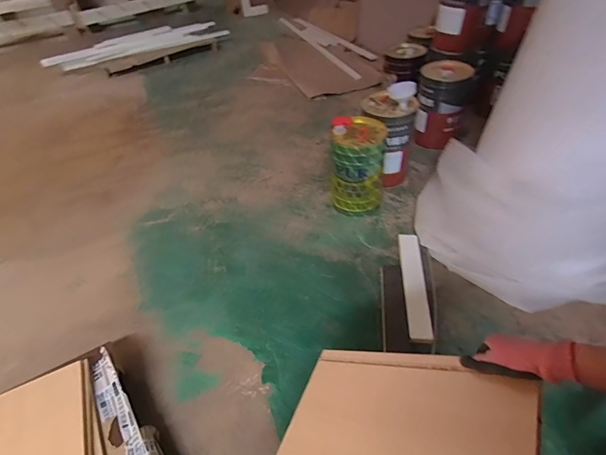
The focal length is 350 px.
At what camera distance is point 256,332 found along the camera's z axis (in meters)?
1.482

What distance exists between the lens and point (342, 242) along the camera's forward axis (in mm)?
1879

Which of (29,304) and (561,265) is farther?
(29,304)

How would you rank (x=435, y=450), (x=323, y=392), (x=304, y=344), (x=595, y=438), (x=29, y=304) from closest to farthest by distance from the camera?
(x=435, y=450) < (x=323, y=392) < (x=595, y=438) < (x=304, y=344) < (x=29, y=304)

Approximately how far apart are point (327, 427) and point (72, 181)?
231.8cm

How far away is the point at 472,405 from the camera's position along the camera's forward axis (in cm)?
52.2

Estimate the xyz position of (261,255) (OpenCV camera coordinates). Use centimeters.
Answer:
(-20.6, 14.1, 176.6)

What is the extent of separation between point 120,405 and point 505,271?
1.597 metres

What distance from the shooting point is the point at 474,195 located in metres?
1.499

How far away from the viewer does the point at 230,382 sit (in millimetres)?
1335

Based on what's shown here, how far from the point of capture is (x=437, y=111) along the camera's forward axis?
227.8 centimetres

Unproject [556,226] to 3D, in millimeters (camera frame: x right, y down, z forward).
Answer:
(995, -4, 1377)

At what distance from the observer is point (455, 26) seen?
2395mm

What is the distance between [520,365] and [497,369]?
0.108 feet

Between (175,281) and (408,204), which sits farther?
(408,204)

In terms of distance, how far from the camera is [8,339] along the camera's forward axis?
5.631 ft

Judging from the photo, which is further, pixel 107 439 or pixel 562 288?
pixel 562 288

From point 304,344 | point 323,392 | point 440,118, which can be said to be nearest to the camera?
point 323,392

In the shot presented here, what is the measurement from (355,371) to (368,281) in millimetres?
922

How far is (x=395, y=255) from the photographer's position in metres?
1.741

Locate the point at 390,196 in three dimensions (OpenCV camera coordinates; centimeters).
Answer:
(52.6, -18.7, 211.8)

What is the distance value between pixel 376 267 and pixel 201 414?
0.979 m

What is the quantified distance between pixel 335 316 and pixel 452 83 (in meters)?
1.719
